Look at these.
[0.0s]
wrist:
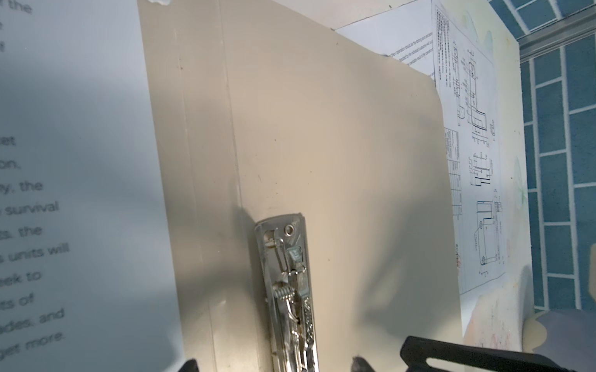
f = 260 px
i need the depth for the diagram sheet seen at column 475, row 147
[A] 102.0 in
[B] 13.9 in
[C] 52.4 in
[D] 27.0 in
B
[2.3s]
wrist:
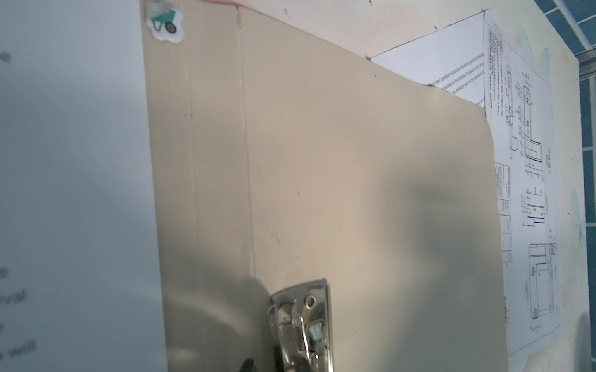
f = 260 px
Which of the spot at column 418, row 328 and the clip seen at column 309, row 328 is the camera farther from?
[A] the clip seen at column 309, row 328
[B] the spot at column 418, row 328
B
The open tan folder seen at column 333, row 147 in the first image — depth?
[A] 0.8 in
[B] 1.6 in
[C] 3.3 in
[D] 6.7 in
D
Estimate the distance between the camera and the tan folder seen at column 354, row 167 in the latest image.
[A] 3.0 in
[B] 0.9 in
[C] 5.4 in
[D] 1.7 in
C
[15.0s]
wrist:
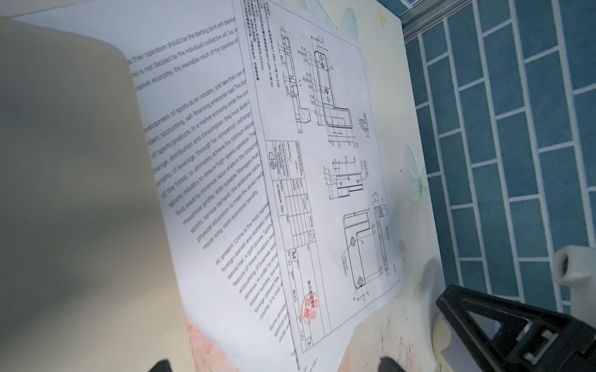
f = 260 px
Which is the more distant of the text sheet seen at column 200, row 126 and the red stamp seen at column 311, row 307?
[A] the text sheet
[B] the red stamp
B
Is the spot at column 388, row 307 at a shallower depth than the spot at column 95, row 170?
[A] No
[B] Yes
A
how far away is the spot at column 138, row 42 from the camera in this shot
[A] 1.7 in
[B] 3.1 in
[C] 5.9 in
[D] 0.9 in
C
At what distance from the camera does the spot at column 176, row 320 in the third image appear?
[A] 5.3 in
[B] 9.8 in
A
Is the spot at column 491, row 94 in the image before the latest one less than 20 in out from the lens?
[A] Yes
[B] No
A
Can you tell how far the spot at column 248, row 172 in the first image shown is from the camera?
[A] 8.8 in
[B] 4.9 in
B
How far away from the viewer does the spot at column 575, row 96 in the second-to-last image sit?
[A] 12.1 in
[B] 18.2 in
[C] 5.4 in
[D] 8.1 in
B
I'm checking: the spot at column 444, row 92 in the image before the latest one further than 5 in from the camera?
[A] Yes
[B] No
A
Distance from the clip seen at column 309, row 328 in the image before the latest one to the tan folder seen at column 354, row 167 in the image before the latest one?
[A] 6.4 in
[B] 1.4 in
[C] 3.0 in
C
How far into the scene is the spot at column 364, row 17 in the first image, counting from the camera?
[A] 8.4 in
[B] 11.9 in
A
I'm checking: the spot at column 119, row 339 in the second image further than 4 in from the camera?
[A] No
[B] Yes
A
